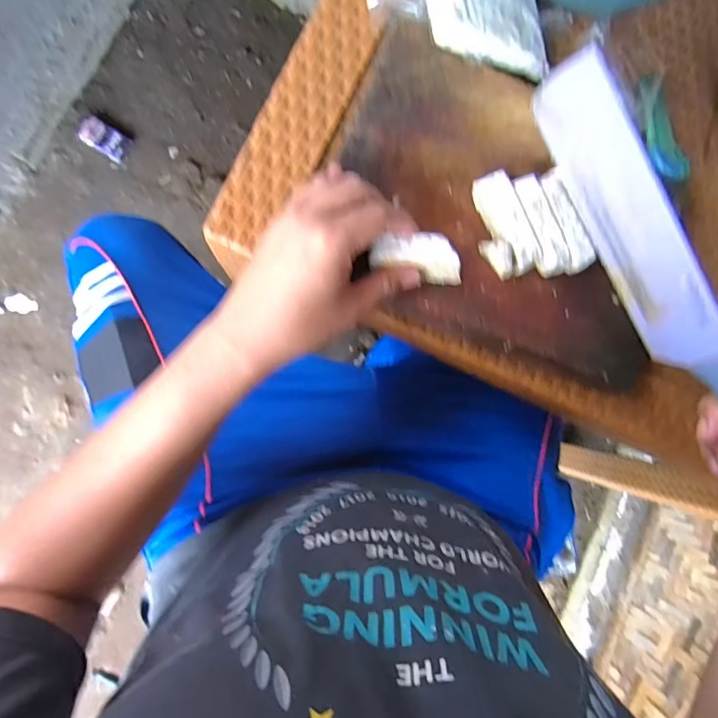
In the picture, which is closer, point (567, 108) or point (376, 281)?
point (567, 108)

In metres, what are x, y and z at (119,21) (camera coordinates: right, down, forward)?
(-0.539, -0.761, 1.066)

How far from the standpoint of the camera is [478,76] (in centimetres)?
40.8

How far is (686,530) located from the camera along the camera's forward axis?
3.105 feet

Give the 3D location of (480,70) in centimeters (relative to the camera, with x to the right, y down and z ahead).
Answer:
(10.5, -24.9, 40.7)

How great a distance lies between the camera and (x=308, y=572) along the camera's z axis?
0.304 meters

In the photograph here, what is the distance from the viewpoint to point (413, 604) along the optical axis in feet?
0.900

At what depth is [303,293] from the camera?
30.5cm

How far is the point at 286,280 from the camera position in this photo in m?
0.308

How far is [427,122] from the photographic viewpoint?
1.296 feet

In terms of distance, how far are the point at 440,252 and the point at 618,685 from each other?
3.388 feet

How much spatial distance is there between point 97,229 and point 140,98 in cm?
74.0

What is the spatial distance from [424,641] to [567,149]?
0.934 feet

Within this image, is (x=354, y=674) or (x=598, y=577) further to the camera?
(x=598, y=577)

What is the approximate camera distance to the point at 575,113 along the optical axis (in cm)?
25.3

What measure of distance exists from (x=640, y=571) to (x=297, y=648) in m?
1.026

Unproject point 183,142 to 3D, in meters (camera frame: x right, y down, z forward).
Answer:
(-0.411, -0.508, 1.109)

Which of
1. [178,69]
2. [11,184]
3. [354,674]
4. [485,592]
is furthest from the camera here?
[178,69]

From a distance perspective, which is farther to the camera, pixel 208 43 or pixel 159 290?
pixel 208 43

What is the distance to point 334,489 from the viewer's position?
1.294ft

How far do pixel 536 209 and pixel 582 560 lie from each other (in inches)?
41.05

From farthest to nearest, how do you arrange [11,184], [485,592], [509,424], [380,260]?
[11,184], [509,424], [380,260], [485,592]

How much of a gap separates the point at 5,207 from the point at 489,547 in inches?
46.87
